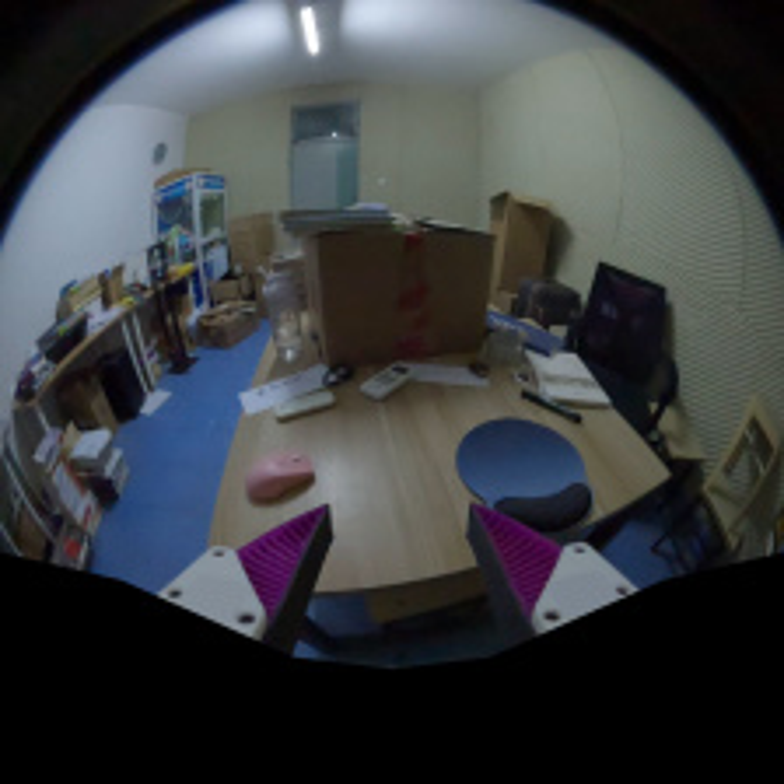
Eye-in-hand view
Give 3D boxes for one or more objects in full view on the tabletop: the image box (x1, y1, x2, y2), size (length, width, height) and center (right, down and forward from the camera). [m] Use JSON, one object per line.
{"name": "pink computer mouse", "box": [245, 452, 315, 504], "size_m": [0.108, 0.064, 0.025], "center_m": [-0.173, 0.123, 0.428]}

